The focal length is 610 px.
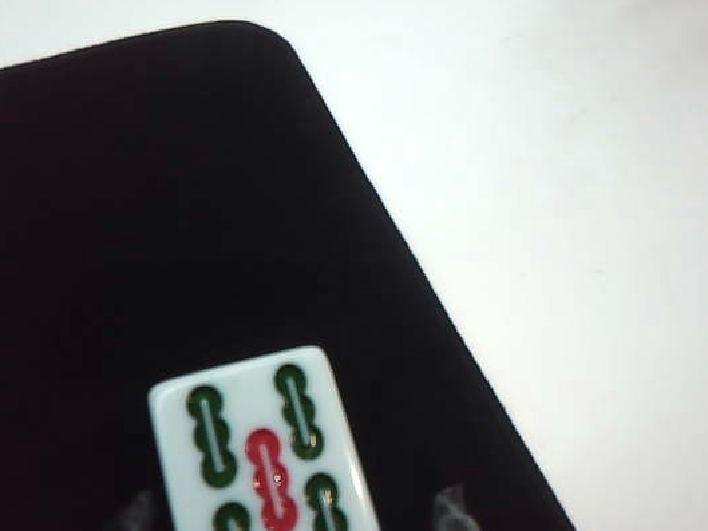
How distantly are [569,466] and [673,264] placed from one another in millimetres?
75

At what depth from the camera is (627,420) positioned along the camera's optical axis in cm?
15.7

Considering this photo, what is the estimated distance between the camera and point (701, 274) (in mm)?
185

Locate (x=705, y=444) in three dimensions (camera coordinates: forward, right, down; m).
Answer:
(0.160, 0.093, 0.047)

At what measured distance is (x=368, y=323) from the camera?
0.145 meters

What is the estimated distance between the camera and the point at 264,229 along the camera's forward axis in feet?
0.485

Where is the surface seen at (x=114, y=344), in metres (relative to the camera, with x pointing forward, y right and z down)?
(0.126, -0.050, 0.017)

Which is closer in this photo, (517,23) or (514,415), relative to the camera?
(514,415)

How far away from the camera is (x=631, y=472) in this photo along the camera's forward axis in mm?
151

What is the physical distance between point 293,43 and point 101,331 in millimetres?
100

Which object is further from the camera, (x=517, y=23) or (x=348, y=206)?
(x=517, y=23)

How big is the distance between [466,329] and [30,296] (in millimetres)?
100

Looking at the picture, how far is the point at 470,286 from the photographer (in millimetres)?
160

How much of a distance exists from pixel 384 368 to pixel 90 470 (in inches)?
2.56

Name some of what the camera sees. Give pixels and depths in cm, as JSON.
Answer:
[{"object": "loose tile", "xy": [268, 482], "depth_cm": 10.3}]

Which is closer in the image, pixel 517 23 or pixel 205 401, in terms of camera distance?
pixel 205 401

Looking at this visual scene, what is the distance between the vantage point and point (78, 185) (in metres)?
0.139

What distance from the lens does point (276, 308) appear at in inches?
5.51
